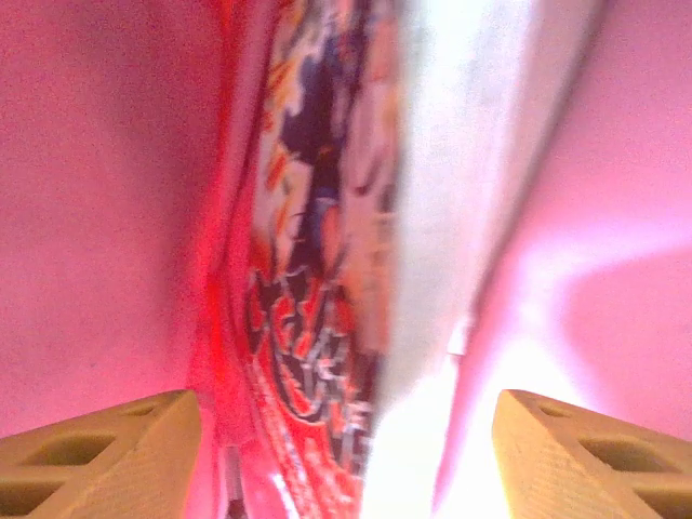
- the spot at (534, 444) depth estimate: 7.6cm
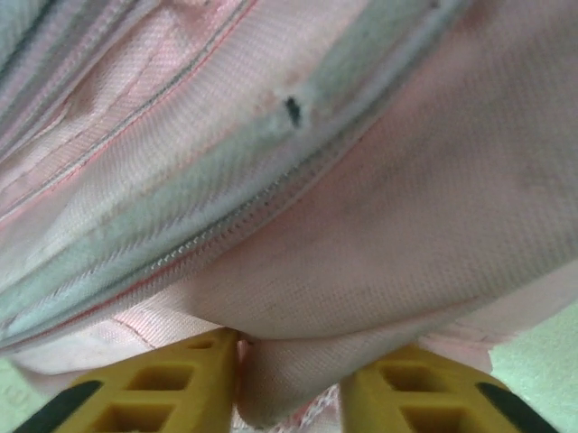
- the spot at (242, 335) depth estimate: 8.4cm
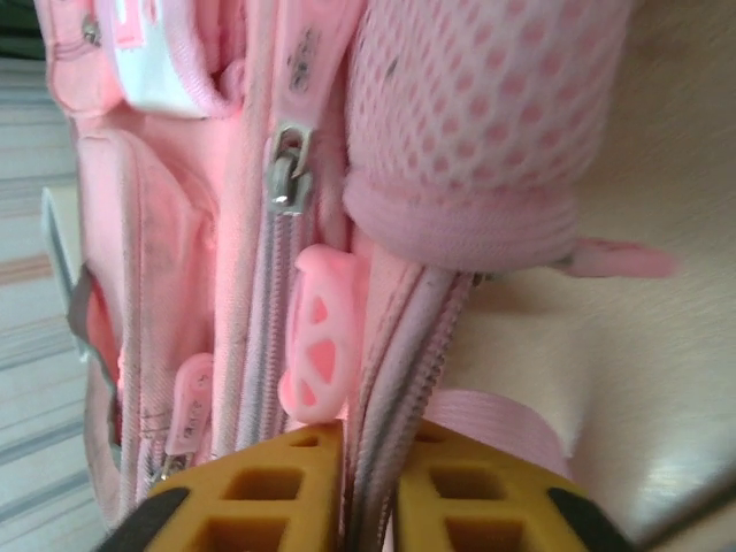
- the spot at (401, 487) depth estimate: 6.6cm
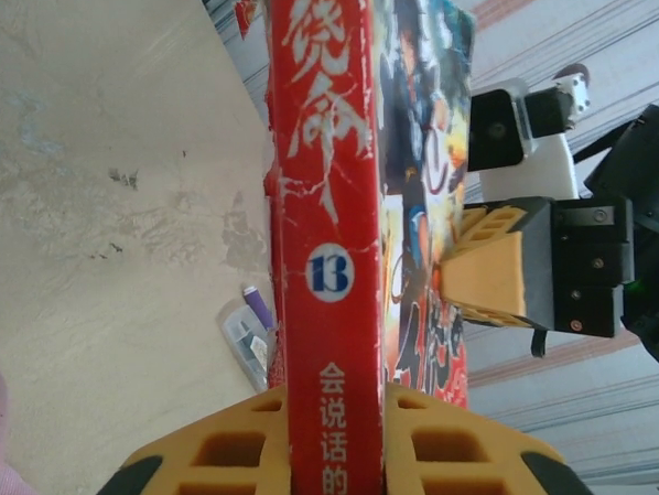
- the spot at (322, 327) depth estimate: 6.1cm
